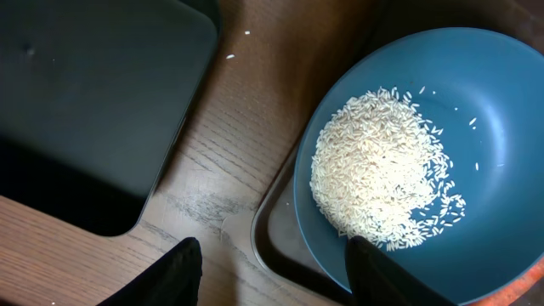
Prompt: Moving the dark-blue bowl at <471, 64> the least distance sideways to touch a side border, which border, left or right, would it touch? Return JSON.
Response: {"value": "right"}

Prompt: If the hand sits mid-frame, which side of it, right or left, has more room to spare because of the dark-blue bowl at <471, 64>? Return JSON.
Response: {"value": "left"}

